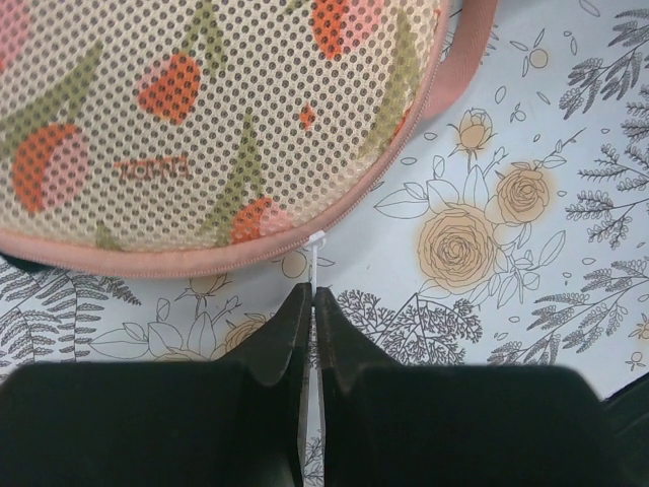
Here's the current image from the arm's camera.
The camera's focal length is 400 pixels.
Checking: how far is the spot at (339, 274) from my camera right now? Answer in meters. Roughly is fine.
0.18 m
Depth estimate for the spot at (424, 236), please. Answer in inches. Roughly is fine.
7 in
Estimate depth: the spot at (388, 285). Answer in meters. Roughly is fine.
0.19 m
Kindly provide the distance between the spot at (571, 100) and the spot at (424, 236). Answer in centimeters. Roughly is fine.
10 cm
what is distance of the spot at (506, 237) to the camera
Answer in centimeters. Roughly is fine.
19 cm
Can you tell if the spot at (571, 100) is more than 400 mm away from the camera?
no
